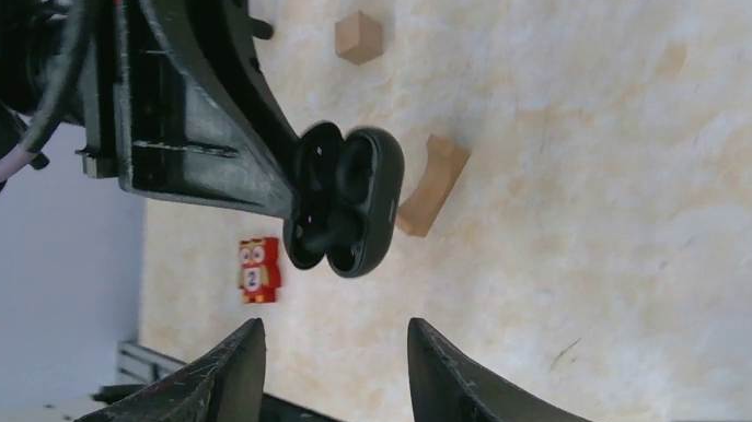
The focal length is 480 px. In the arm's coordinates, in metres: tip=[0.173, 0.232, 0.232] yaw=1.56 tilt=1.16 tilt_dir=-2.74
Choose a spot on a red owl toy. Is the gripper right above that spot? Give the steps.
Red owl toy: pixel (261, 274)
Going straight down, the gripper lands at: (564, 327)
Offset right in the image: about -0.298 m
Offset up in the image: about 0.053 m
Image right, in the arm's axes = (cos(yaw), sin(yaw)) = (cos(1.56), sin(1.56)) = (0.011, 1.000)
Image up, in the arm's axes = (-sin(yaw), cos(yaw)) = (-1.000, 0.011)
Move = offset right * image right + offset up * image up = -0.298 * (0.011, 1.000) + 0.053 * (-1.000, 0.011) = (-0.056, -0.297) m
Goal = tip + move = (0.173, 0.232) + (-0.056, -0.297) = (0.117, -0.065) m
Length of the move = sqrt((-0.056)^2 + (-0.297)^2) = 0.302 m
Lined up (within 0.02 m)? 0.302 >= 0.02, so no
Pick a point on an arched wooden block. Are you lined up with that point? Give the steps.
Arched wooden block: pixel (447, 155)
Going straight down, the gripper lands at: (564, 327)
Offset right in the image: about -0.065 m
Offset up in the image: about 0.123 m
Image right, in the arm's axes = (cos(yaw), sin(yaw)) = (cos(1.56), sin(1.56)) = (0.011, 1.000)
Image up, in the arm's axes = (-sin(yaw), cos(yaw)) = (-1.000, 0.011)
Move = offset right * image right + offset up * image up = -0.065 * (0.011, 1.000) + 0.123 * (-1.000, 0.011) = (-0.124, -0.064) m
Goal = tip + move = (0.173, 0.232) + (-0.124, -0.064) = (0.049, 0.168) m
Length of the move = sqrt((-0.124)^2 + (-0.064)^2) = 0.140 m
Lined up (within 0.02 m)? 0.140 >= 0.02, so no
